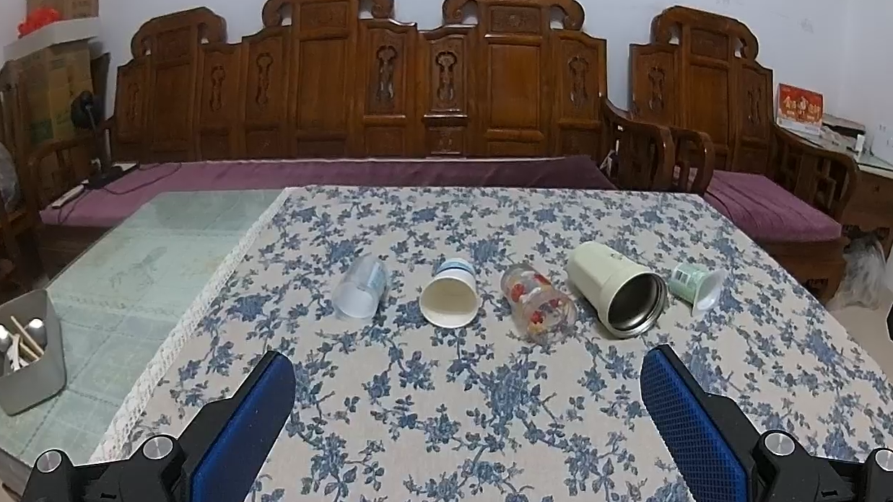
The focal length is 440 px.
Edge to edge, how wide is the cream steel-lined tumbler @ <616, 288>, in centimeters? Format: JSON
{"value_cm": 8.0}

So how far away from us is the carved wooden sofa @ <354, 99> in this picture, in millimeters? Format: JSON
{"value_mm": 1548}

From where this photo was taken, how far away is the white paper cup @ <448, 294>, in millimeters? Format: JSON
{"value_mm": 526}

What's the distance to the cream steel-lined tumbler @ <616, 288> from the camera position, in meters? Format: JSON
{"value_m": 0.491}

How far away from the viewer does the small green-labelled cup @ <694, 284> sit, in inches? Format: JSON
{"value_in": 21.9}

